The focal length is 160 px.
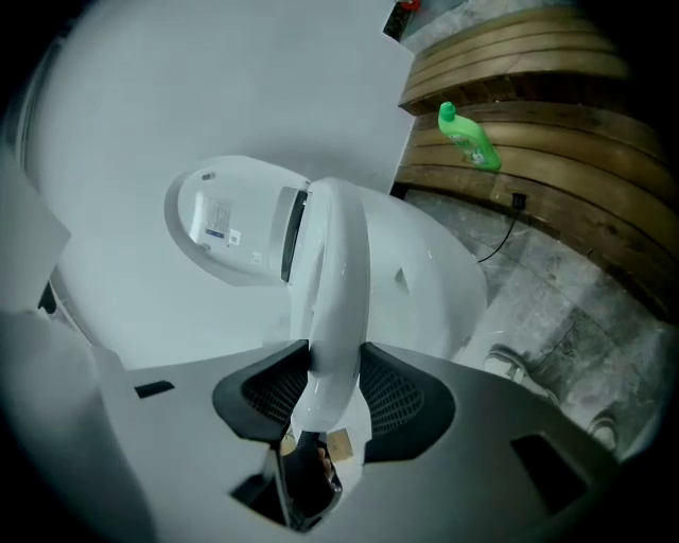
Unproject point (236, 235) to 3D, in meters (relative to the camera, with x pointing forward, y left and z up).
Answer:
(0.505, 0.351, 0.111)

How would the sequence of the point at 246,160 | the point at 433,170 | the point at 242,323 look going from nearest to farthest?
the point at 246,160, the point at 433,170, the point at 242,323

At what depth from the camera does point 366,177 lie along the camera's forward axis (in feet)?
2.06

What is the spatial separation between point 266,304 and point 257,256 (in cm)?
39.7

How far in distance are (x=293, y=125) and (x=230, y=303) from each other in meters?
0.87

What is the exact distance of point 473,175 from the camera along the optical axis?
1.125 feet

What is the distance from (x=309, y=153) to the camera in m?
0.52

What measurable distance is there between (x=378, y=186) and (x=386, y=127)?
0.856 ft

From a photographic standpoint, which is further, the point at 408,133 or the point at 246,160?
the point at 408,133

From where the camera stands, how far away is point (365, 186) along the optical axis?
64.8 cm

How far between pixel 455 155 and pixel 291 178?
537mm

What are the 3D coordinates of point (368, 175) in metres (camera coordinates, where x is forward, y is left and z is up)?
(0.626, -0.140, 0.396)

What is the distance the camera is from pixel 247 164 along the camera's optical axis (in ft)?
1.25

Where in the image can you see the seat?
(337, 287)

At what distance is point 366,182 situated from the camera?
2.104 feet

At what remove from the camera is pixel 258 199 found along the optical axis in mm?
464

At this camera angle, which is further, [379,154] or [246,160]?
[379,154]

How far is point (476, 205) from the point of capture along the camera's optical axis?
0.41 meters
